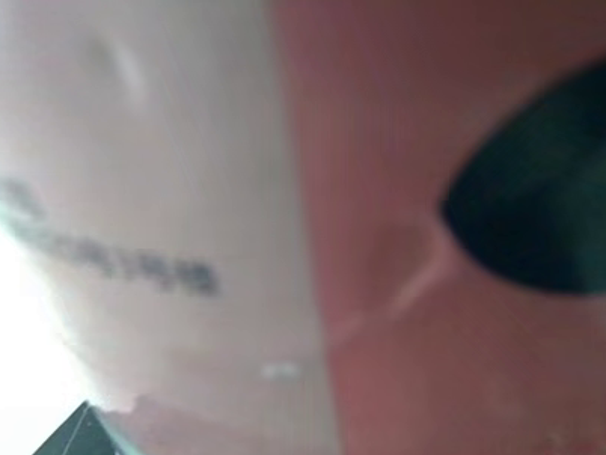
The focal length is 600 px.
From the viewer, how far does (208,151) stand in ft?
0.13

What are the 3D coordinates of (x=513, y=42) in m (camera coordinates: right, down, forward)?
(0.013, -0.011, 0.036)

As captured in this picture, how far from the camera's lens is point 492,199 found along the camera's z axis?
0.04m

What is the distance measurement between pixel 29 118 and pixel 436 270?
0.098ft

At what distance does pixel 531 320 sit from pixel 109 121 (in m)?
0.03

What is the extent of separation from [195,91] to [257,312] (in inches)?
0.62

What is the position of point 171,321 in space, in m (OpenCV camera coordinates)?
(-0.010, 0.007, 0.046)

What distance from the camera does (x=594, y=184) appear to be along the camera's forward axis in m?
0.04

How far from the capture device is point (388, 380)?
44mm

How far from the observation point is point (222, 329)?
4.5 centimetres

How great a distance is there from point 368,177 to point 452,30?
1.0 centimetres

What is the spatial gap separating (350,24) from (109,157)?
0.060ft

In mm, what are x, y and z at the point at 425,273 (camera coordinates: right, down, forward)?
(9, 3, 41)

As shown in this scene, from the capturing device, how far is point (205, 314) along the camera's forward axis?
45 millimetres

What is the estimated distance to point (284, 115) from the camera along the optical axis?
1.46 inches

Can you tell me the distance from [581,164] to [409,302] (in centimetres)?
1.5

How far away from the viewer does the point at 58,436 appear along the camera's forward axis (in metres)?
0.07

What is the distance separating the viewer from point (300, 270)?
41 millimetres
